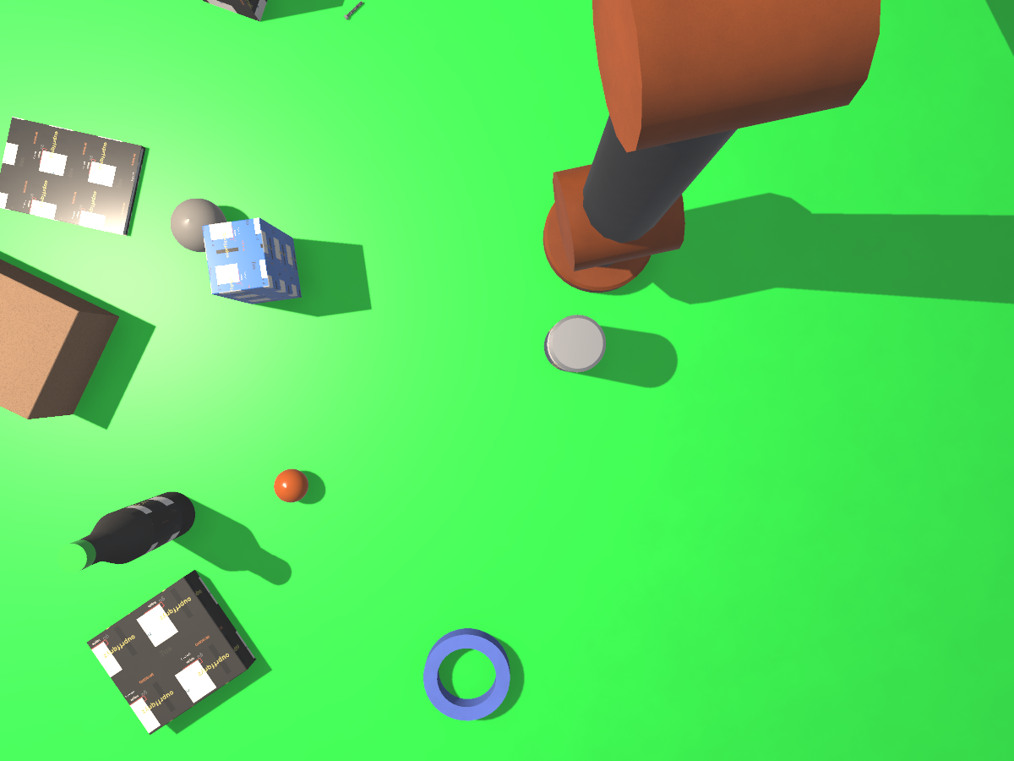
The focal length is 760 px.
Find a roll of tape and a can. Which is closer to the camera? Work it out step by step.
Roll of tape: at (455, 703), depth ≈ 98.6 cm
Can: at (575, 344), depth ≈ 87.5 cm
Depths: 87.5 < 98.6
Closer to the camera: can
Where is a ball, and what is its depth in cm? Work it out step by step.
Location: (193, 221)
Edge pixels: (180, 243), (210, 201)
Apparent size = sqrt((210 - 180)^2 + (243 - 201)^2) = 52 px
Real size ≈ 6.3 cm
Depth = focal length * real size / apparent size = 760 * 6.3 / 52 = 92.1 cm
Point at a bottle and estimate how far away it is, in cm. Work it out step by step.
Location: (130, 532)
Edge pixels: (114, 511), (137, 557)
Apparent size = sqrt((137 - 114)^2 + (557 - 511)^2) = 51 px
Real size ≈ 5.8 cm
Depth = focal length * real size / apparent size = 760 * 5.8 / 51 = 86.4 cm
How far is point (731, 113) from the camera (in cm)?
38.9
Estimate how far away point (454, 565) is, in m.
1.00
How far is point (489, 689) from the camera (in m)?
1.00
